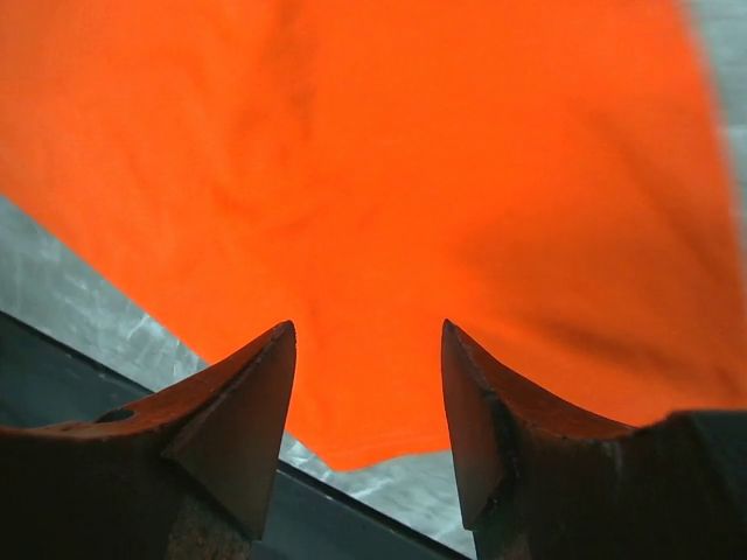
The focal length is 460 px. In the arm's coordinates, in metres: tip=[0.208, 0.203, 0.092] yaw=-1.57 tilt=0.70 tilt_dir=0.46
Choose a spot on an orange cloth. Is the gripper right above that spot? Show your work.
Orange cloth: at (367, 172)
Spot straight below the gripper: (431, 275)
Gap right in the picture ≈ -0.033 m
Gap up in the picture ≈ 0.048 m
Picture right, in the arm's axes = (cos(yaw), sin(yaw)) = (cos(-1.57), sin(-1.57)) = (0.001, -1.000)
Picture up, in the arm's axes = (-sin(yaw), cos(yaw)) = (1.000, 0.001)
Move = gap right * picture right + gap up * picture up = -0.033 * (0.001, -1.000) + 0.048 * (1.000, 0.001) = (0.048, 0.033) m
New position = tip + move = (0.208, 0.203) + (0.048, 0.033) = (0.256, 0.236) m
Distance to move = sqrt(0.048^2 + 0.033^2) = 0.058 m
Lined up (within 0.02 m)? 0.058 >= 0.02, so no
